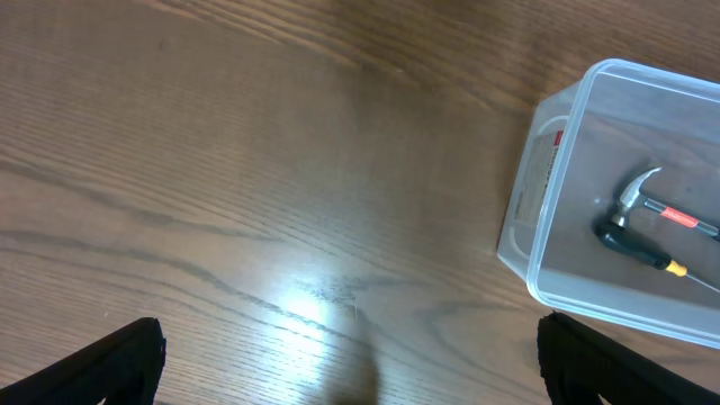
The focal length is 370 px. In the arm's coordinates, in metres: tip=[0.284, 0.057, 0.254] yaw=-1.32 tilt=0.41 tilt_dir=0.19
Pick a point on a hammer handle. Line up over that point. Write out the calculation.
Hammer handle: at (673, 214)
Going straight down, the gripper lands at: (353, 223)
Gap right in the picture ≈ 0.316 m
Gap up in the picture ≈ 0.014 m
Picture right, in the arm's axes = (cos(yaw), sin(yaw)) = (cos(-1.32), sin(-1.32)) = (0.248, -0.969)
Picture up, in the arm's axes = (-sin(yaw), cos(yaw)) = (0.969, 0.248)
Move = gap right * picture right + gap up * picture up = 0.316 * (0.248, -0.969) + 0.014 * (0.969, 0.248) = (0.092, -0.303) m
Target = tip + move = (0.284, 0.057) + (0.092, -0.303) = (0.376, -0.246) m
Length of the move = sqrt(0.092^2 + (-0.303)^2) = 0.317 m
Already lined up (within 0.02 m)? 0.317 >= 0.02, so no
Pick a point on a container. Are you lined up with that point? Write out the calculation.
Container: at (631, 122)
Going straight down, the gripper lands at: (353, 223)
Gap right in the picture ≈ 0.271 m
Gap up in the picture ≈ 0.104 m
Picture right, in the arm's axes = (cos(yaw), sin(yaw)) = (cos(-1.32), sin(-1.32)) = (0.248, -0.969)
Picture up, in the arm's axes = (-sin(yaw), cos(yaw)) = (0.969, 0.248)
Move = gap right * picture right + gap up * picture up = 0.271 * (0.248, -0.969) + 0.104 * (0.969, 0.248) = (0.168, -0.237) m
Target = tip + move = (0.284, 0.057) + (0.168, -0.237) = (0.452, -0.180) m
Length of the move = sqrt(0.168^2 + (-0.237)^2) = 0.291 m
Lined up (within 0.02 m)? 0.291 >= 0.02, so no
